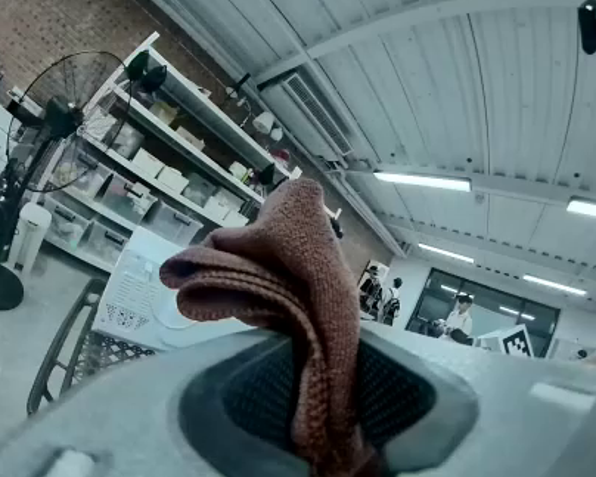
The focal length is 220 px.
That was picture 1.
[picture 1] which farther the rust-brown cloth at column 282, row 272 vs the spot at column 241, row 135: the spot at column 241, row 135
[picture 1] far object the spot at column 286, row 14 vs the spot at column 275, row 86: the spot at column 275, row 86
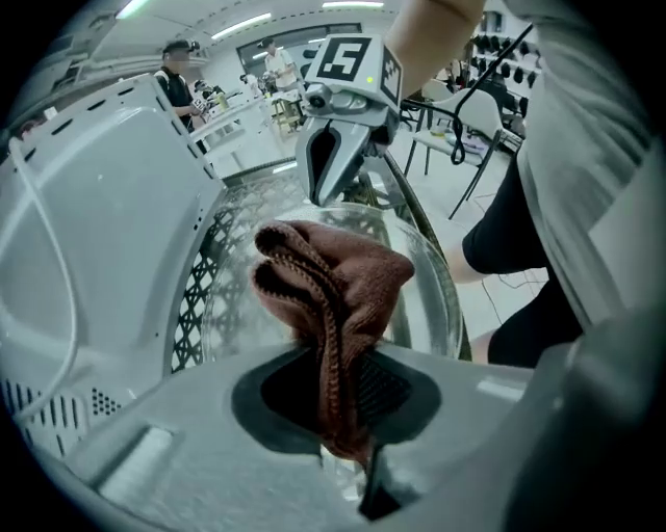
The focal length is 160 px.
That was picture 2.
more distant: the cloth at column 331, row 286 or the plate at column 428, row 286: the plate
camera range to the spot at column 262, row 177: 1.0 ft
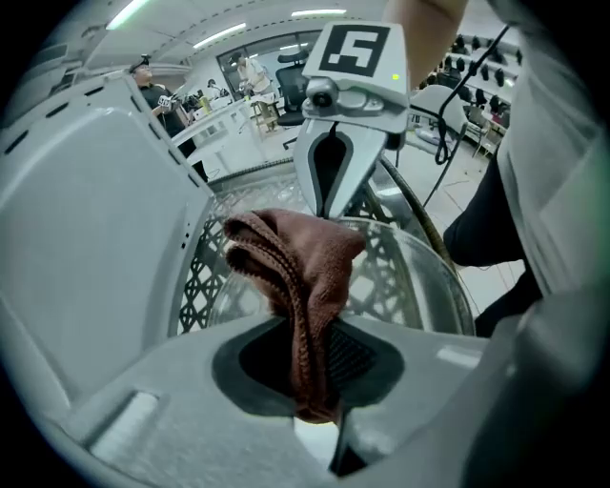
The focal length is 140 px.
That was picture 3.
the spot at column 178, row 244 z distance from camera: 0.5 ft
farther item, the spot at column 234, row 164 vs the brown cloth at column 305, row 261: the spot at column 234, row 164
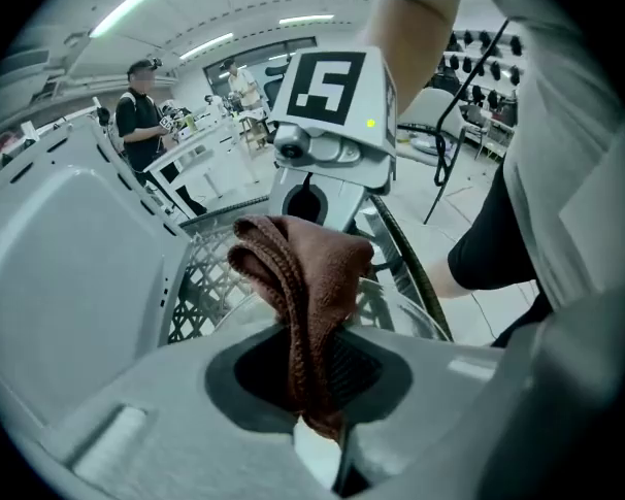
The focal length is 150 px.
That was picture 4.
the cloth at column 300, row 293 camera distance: 0.3 ft
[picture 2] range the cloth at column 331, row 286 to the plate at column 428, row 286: 0.3 ft
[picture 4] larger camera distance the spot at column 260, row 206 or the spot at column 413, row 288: the spot at column 260, row 206
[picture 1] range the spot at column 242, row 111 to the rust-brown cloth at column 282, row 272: 8.5 ft
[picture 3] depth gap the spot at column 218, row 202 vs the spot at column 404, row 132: 0.6 ft
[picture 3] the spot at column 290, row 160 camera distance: 0.9 ft
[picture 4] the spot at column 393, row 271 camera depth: 0.6 ft
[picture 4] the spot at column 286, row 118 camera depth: 0.3 ft
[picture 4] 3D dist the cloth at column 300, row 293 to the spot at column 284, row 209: 0.3 ft
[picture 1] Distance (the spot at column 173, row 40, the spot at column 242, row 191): 6.3 ft
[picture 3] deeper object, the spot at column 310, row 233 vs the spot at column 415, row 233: the spot at column 415, row 233
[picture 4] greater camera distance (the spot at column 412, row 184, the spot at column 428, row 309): the spot at column 412, row 184
